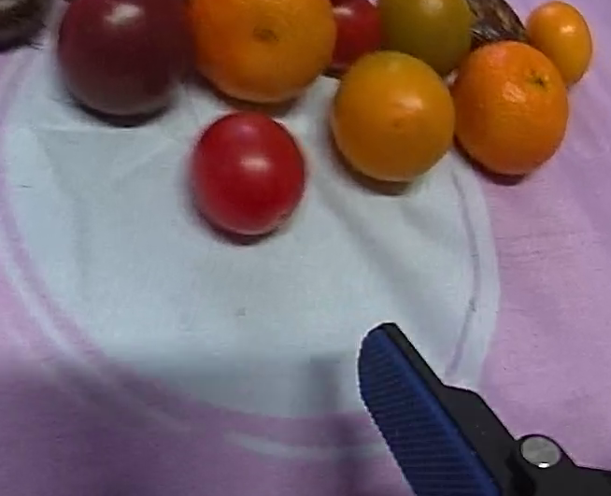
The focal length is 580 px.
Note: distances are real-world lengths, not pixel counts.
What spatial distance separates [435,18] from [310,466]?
0.472ft

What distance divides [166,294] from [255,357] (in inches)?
1.04

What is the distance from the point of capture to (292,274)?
15.2 centimetres

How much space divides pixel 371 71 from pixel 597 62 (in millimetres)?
195

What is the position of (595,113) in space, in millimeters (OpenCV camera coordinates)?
(148, -57, 253)

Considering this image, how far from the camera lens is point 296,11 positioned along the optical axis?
149mm

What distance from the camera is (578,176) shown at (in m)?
0.224

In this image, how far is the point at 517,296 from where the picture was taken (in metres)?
0.181

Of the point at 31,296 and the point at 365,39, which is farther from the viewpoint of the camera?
the point at 365,39

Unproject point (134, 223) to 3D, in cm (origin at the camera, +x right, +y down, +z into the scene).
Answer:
(-4.3, -0.6, 14.0)

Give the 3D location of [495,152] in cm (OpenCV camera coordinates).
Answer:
(6.6, -2.9, 18.6)

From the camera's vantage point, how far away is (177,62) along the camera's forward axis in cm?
14.4

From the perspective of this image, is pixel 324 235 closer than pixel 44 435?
No

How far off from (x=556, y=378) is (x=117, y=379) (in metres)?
0.136

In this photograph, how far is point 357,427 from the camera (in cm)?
14.0

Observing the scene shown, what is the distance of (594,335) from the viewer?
188 mm

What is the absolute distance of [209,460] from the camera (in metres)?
0.123

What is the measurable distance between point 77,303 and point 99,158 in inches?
1.65

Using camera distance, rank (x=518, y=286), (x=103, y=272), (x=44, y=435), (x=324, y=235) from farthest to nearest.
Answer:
(x=518, y=286), (x=324, y=235), (x=103, y=272), (x=44, y=435)

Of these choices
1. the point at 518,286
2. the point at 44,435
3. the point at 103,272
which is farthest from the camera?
the point at 518,286

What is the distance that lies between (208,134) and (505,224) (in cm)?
11.2

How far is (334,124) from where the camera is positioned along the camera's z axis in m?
0.165

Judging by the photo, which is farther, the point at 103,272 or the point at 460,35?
the point at 460,35
